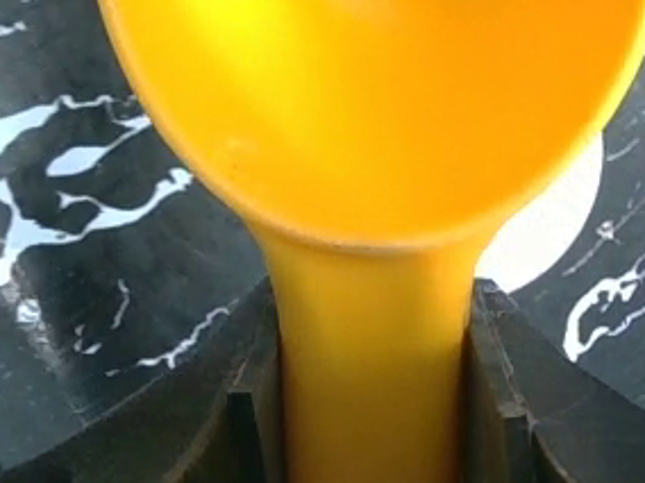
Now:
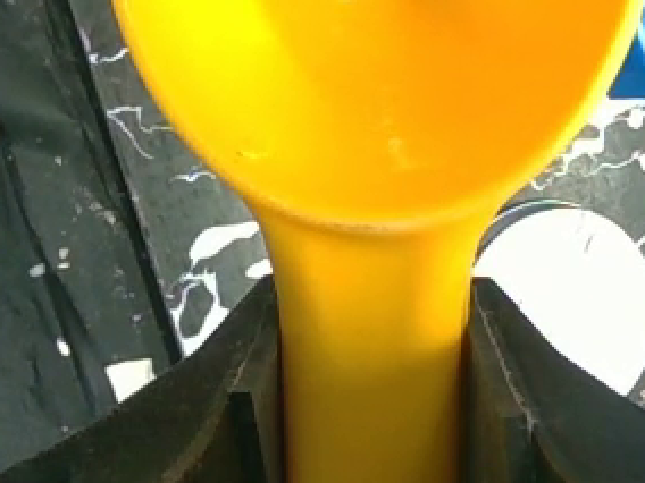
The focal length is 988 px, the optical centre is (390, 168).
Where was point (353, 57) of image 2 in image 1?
moved
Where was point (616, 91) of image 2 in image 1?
out of view
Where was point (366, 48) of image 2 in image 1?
moved
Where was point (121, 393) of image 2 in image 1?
out of view
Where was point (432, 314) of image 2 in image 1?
moved
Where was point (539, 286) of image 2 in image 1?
hidden
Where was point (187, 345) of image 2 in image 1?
out of view
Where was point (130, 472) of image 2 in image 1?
on the gripper
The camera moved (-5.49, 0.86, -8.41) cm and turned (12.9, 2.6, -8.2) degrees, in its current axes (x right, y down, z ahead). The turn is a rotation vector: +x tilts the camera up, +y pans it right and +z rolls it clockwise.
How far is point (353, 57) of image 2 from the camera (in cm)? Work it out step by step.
Match in image 1: it moved, so can't triangulate
Depth by eye ≈ 11.2 cm
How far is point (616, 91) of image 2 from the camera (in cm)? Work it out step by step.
Match in image 1: out of view, so can't triangulate
Depth by eye ≈ 33.1 cm
